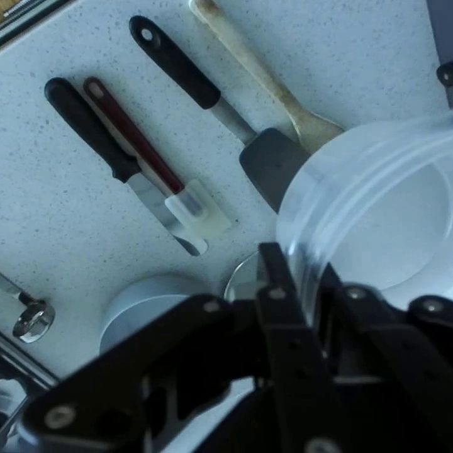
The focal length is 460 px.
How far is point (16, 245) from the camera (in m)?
0.560
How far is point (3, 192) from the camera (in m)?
0.521
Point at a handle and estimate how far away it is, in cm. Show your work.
Position in the image: (67, 102)
Edges: (49, 81), (131, 176)
Apparent size = sqrt((131 - 49)^2 + (176 - 81)^2) = 125 px
True size: about 13.3 cm
Distance from the camera = focal length * true size / apparent size = 460 * 13.3 / 125 = 48.9 cm
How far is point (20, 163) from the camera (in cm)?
50.8
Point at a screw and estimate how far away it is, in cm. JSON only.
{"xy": [59, 417], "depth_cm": 8.4}
